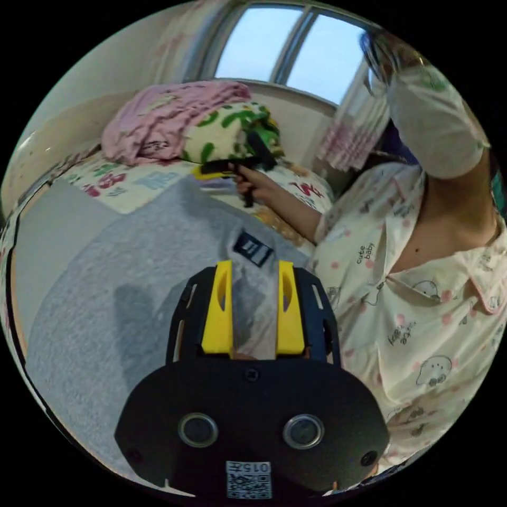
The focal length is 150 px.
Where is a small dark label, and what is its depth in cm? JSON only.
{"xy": [247, 245], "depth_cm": 36.6}
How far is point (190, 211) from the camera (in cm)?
39.3
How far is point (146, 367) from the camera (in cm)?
16.4
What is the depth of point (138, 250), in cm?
27.8
